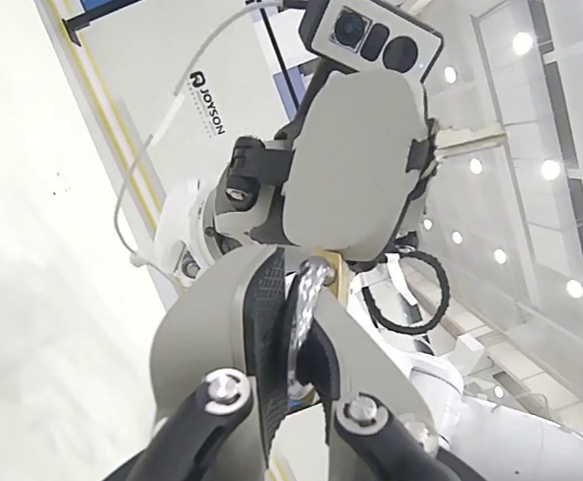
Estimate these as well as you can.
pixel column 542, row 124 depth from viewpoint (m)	5.035
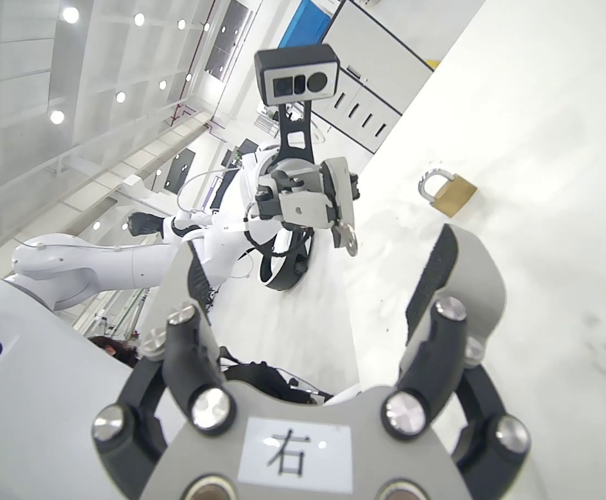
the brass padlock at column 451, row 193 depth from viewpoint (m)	0.292
